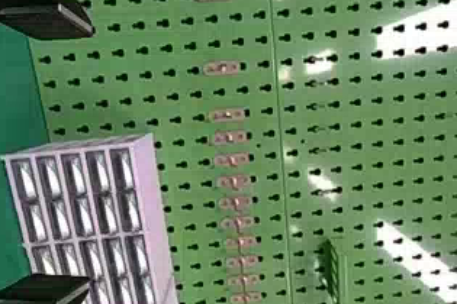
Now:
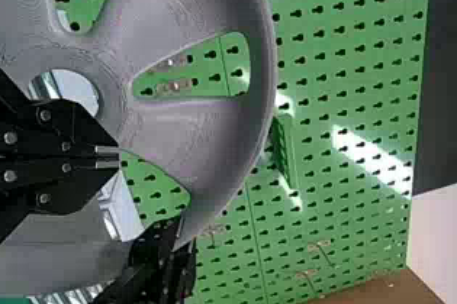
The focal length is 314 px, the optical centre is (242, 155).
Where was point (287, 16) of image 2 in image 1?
[349, 132]
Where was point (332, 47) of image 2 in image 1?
[392, 161]
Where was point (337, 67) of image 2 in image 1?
[395, 180]
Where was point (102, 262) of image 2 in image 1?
out of view
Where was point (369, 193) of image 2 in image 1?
out of view
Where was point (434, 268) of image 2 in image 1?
out of view
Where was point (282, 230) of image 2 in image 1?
out of view
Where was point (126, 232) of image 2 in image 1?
out of view
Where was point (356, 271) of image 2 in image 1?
out of view
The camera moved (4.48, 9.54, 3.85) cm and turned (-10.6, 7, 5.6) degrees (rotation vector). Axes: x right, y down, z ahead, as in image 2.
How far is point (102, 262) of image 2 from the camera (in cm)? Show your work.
In image 1: out of view, so can't triangulate
Estimated depth: about 25.0 cm
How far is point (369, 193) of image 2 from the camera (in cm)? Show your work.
In image 1: out of view, so can't triangulate
Estimated depth: about 90.2 cm
